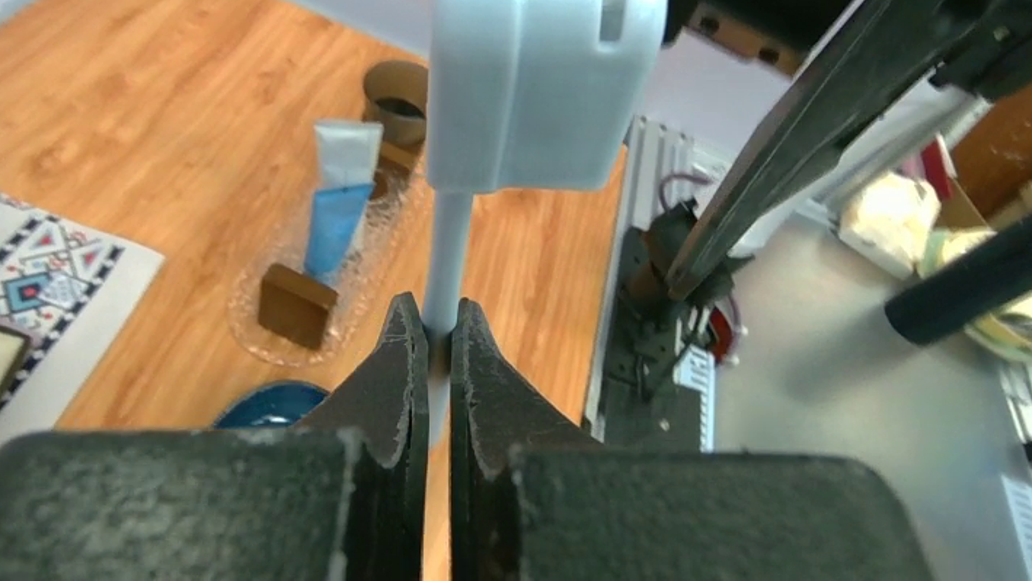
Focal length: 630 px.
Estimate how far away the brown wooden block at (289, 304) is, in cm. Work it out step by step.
True size ≈ 5.8 cm
Opposite edges: (261, 291), (327, 321)
Size in the image = √((327 − 261)² + (321 − 291)²) = 72 px
Depth = focal length × true size ÷ size in the image = 630 × 5.8 ÷ 72 = 50.8 cm
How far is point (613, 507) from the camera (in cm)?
3.2
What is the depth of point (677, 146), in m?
0.854
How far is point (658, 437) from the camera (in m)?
0.582
